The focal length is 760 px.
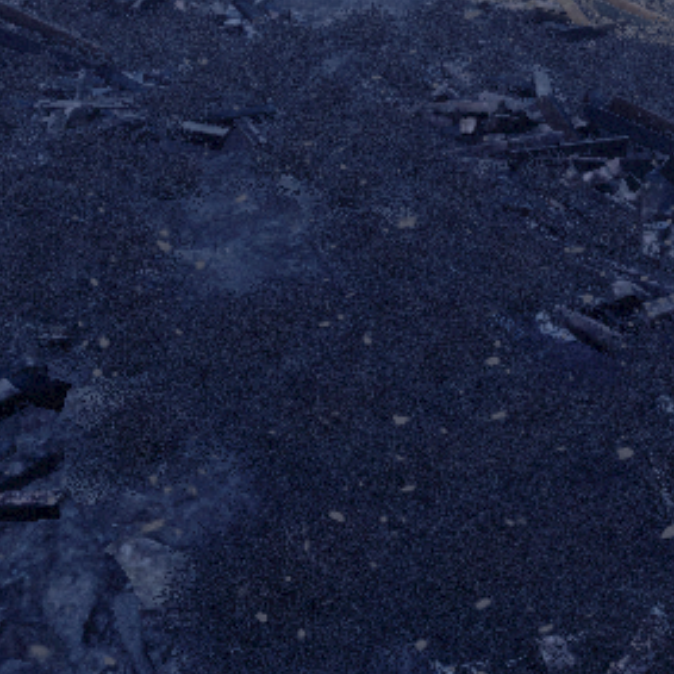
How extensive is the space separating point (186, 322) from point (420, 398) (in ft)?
6.61

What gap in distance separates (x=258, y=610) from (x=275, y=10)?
10.9m

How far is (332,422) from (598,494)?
6.31ft

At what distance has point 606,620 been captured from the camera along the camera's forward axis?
162 inches

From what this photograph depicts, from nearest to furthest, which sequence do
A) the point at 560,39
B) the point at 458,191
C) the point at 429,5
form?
the point at 458,191 → the point at 560,39 → the point at 429,5

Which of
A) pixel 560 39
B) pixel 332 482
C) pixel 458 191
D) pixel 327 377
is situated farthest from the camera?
pixel 560 39

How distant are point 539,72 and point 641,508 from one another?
7963 millimetres

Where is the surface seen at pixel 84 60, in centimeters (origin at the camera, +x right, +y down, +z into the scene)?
(-334, -370, 1068)

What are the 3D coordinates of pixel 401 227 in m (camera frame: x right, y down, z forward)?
(0.65, -1.05, 7.38)

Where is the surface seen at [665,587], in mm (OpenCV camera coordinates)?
(1986, 1506, 4392)

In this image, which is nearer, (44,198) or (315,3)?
(44,198)

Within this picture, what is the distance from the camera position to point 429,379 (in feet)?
19.0

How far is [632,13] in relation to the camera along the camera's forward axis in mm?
12578

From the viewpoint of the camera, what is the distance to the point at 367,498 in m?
4.84

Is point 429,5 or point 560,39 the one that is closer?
point 560,39

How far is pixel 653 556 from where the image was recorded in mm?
4579

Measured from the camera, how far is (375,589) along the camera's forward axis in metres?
4.36

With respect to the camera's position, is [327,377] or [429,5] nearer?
[327,377]

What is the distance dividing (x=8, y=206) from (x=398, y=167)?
412 cm

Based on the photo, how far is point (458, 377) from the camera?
19.4 feet

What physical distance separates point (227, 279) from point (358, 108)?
3.93 meters

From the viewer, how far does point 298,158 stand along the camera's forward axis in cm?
841

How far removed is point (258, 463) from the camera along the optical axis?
519 cm
